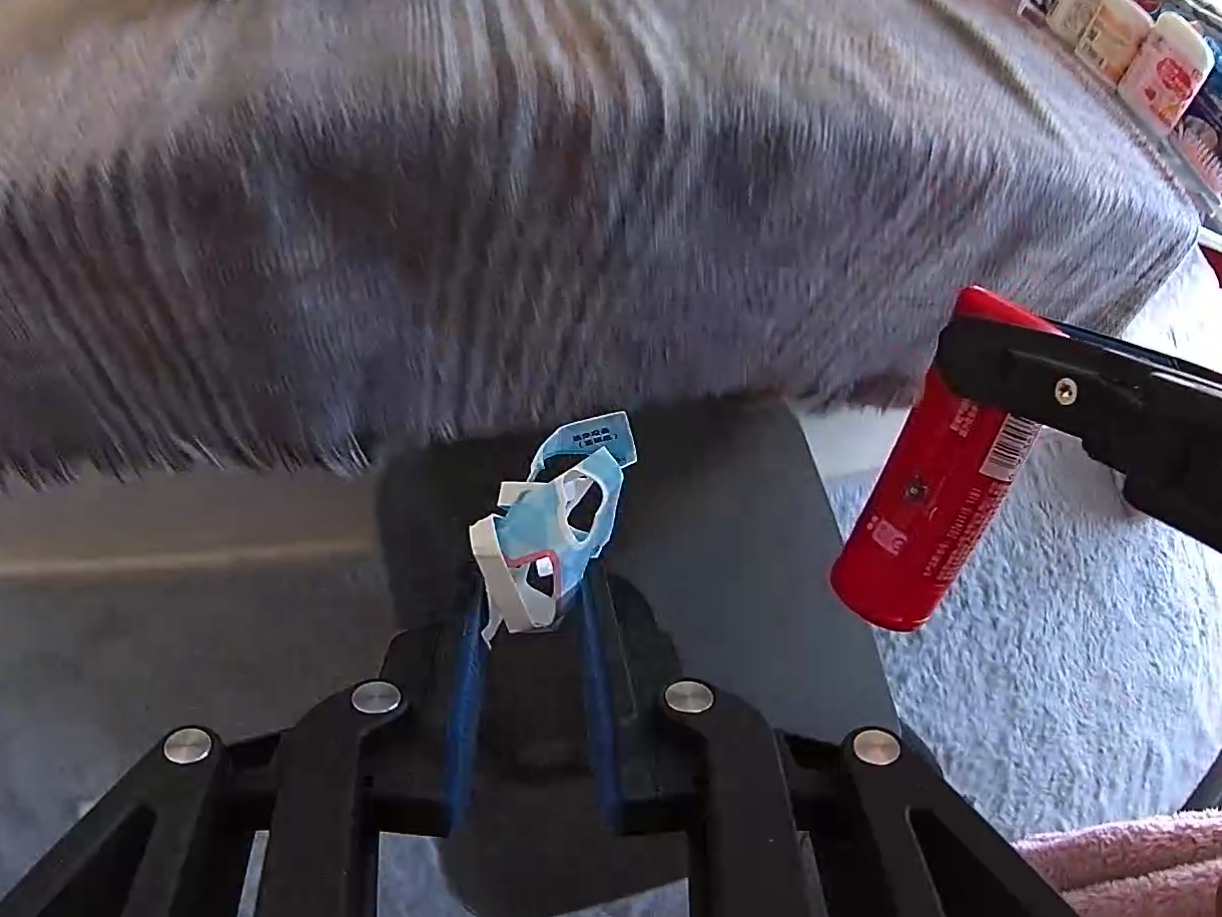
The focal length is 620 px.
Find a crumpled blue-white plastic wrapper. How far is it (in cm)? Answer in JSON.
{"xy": [554, 527], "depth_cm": 10.5}
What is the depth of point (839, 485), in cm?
47.7
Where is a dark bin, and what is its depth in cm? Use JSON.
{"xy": [784, 562], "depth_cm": 23.6}
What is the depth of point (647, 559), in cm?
23.2
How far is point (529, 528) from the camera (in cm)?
10.4
